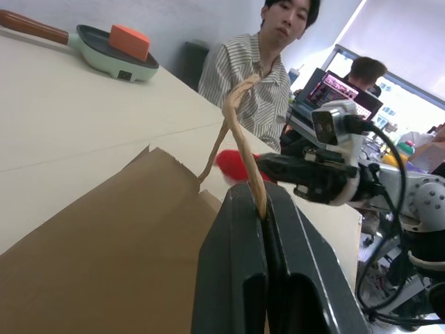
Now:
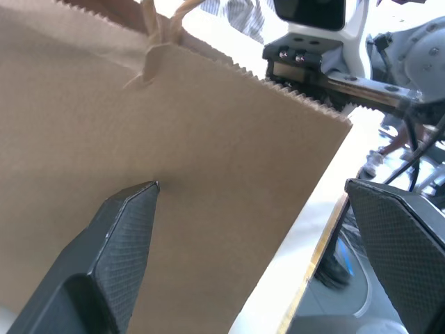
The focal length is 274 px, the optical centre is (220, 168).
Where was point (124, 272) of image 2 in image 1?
on the gripper
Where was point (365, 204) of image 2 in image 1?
on the gripper
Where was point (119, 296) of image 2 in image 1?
on the gripper
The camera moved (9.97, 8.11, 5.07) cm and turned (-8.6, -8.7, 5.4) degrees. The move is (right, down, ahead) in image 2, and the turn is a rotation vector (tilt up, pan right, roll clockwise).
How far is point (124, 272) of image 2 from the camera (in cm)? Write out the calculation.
Match in image 1: it moves with the camera, so can't triangulate
Depth ≈ 6.7 cm
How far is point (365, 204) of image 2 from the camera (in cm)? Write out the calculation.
Match in image 1: it moves with the camera, so can't triangulate
Depth ≈ 8.8 cm
